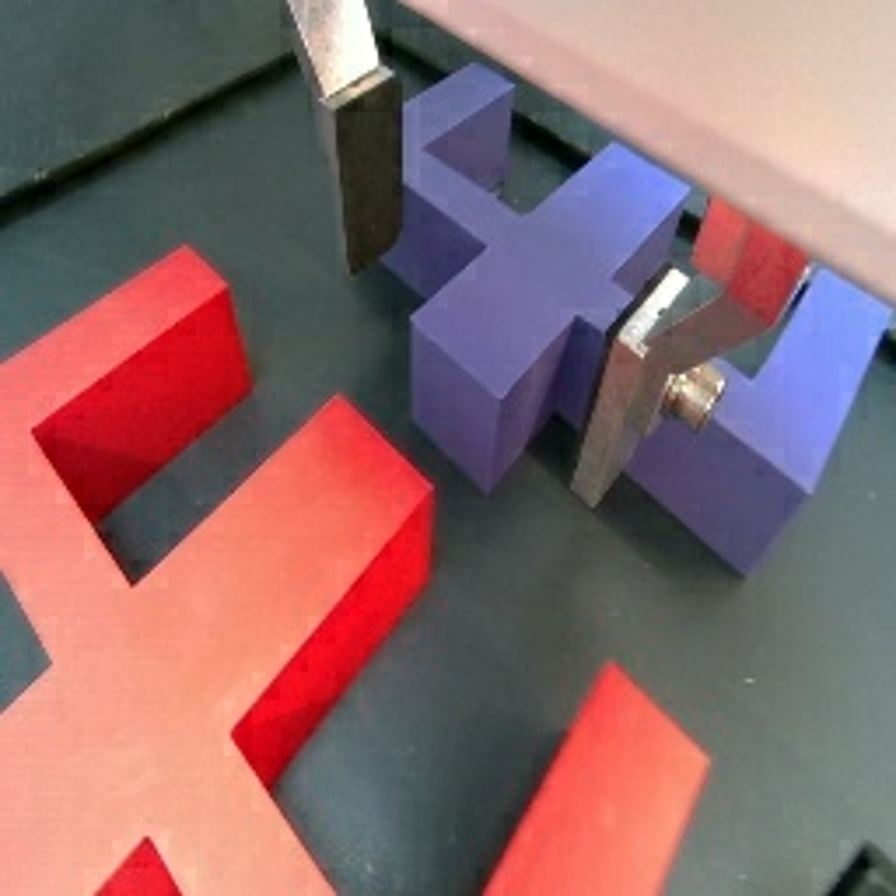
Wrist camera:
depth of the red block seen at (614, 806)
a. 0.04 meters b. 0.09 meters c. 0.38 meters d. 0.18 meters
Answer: b
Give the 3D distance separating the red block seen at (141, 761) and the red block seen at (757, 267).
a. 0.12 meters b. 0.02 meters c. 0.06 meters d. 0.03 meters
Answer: a
